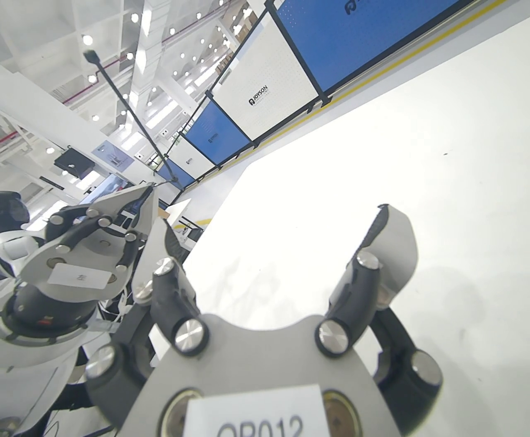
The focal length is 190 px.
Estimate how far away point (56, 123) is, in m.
3.161
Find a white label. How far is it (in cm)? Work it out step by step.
Location: (293, 411)
Opposite edges: (187, 410), (324, 410)
Apparent size = 324 − 187 = 137 px
Real size ≈ 3.2 cm
Distance from the camera = focal length × real size / apparent size = 190 × 3.2 / 137 = 4.4 cm
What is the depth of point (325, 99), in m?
2.127
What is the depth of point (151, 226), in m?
0.169
